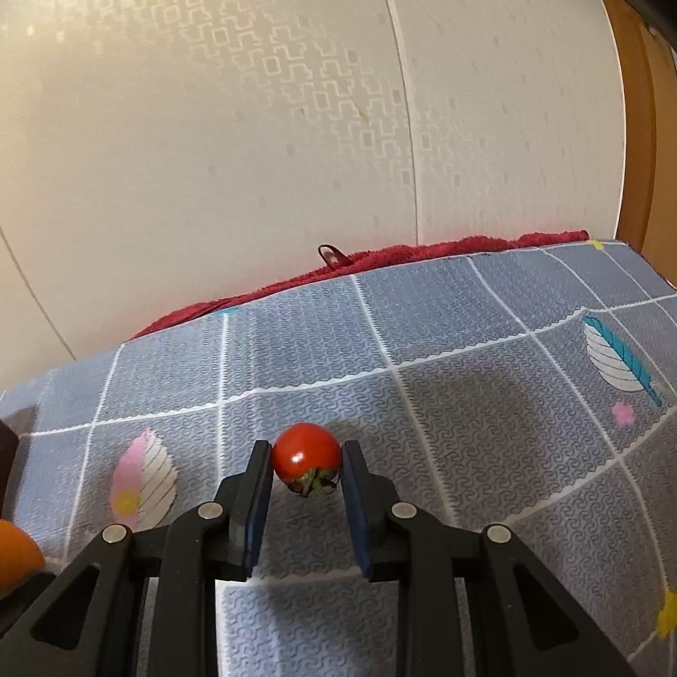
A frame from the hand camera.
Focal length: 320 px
**Quick one: depth of the tomato seen at [305, 452]?**
11.4 cm

**Tell me the width of the tomato seen at [305, 452] in the real world.**
2.9 cm

